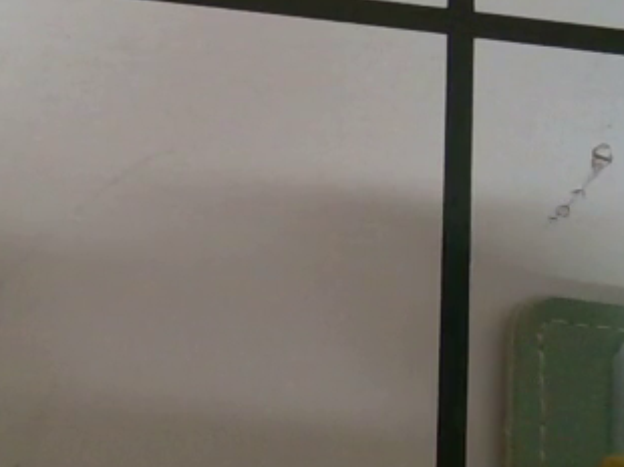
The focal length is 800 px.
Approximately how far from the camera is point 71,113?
0.334ft

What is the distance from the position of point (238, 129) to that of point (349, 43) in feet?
0.066

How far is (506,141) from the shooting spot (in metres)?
0.115

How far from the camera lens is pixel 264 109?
4.24 inches

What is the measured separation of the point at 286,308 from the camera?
0.342 feet

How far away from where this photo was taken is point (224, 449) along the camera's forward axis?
0.100 meters

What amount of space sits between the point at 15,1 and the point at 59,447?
5.9cm

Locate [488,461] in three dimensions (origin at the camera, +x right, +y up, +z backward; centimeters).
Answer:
(2.2, -2.9, -10.7)

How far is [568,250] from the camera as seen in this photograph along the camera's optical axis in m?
0.114

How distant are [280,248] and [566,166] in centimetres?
4.2

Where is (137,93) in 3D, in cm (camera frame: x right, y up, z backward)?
(-2.3, 1.9, -10.4)

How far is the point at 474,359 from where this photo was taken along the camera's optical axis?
0.357 feet

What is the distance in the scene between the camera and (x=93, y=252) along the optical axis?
0.100 m

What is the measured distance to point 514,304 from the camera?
0.111m

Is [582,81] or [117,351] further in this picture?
[582,81]

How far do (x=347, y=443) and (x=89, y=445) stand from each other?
0.106 ft

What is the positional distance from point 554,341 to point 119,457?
0.190 ft

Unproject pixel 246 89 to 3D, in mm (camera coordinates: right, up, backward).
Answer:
(-9, 20, -108)

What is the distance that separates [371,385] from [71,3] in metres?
0.065
